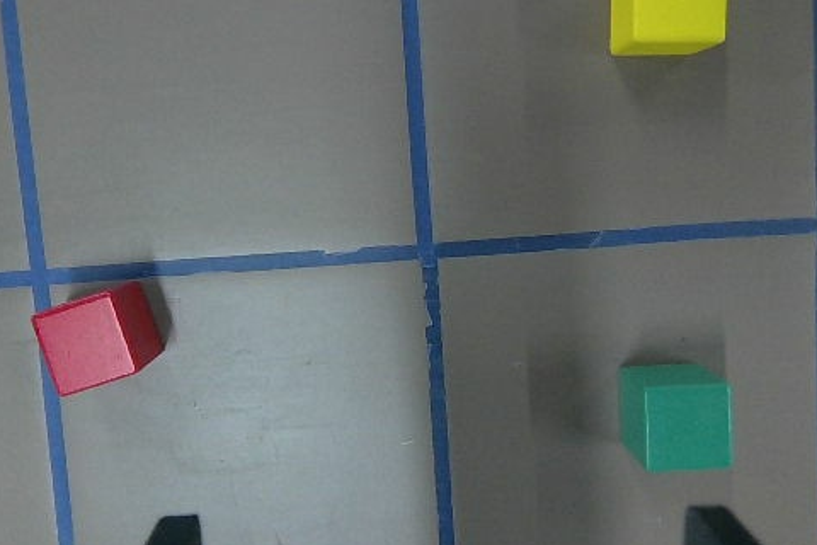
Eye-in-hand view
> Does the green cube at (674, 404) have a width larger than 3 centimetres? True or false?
True.
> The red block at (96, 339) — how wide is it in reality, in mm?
63 millimetres.
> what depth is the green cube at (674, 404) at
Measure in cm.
43.8 centimetres.
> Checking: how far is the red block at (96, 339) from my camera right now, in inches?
17.3 inches.
